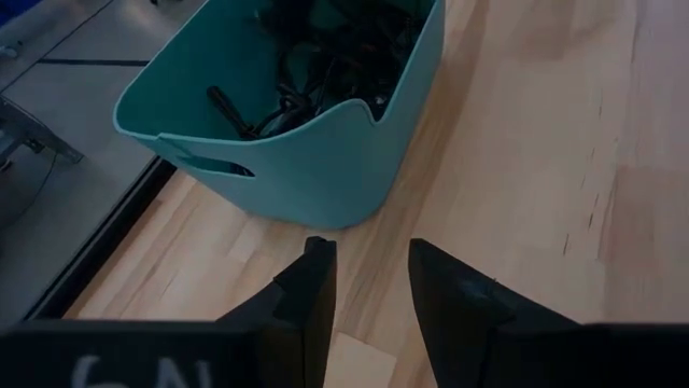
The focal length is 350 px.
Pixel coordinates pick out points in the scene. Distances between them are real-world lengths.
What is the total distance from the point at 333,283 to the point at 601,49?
32.4 cm

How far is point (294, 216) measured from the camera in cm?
25.3

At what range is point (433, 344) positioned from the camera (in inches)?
3.42

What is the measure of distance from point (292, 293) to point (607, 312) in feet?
0.626

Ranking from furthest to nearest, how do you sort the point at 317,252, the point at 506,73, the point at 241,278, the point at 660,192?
the point at 506,73
the point at 241,278
the point at 660,192
the point at 317,252

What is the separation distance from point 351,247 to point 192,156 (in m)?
0.122

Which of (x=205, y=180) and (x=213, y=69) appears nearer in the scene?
(x=205, y=180)

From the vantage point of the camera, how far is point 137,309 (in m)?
0.281

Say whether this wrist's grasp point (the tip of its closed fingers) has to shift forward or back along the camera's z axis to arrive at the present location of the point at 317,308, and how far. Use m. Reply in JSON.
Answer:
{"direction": "back", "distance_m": 0.041}

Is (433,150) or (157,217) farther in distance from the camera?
(157,217)

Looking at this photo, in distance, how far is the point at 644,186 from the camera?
0.212m

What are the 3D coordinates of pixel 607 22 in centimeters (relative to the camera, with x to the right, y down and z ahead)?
(22.7, -15.3, 30.0)

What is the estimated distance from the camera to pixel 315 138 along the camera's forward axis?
17.2 cm

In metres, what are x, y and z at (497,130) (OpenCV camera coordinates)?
(0.117, -0.052, 0.271)

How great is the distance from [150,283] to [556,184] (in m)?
0.322

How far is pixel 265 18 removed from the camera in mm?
332

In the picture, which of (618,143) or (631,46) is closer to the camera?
(618,143)

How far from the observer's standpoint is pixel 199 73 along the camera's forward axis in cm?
29.3

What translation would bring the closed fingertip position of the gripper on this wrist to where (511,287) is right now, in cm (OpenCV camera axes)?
(8.7, 3.4, 9.4)

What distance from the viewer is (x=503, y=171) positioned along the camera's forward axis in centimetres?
24.9

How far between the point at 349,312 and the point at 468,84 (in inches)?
8.70

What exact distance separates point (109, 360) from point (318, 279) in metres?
0.045

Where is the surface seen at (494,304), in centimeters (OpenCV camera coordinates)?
(2.8, 2.0, 6.6)

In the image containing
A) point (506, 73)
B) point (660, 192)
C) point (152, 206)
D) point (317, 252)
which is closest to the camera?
point (317, 252)

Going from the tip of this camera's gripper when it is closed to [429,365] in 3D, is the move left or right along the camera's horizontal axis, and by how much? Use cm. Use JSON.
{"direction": "right", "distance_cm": 3.6}

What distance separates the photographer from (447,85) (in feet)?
1.038

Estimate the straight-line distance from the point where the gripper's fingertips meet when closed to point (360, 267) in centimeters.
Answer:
13.5
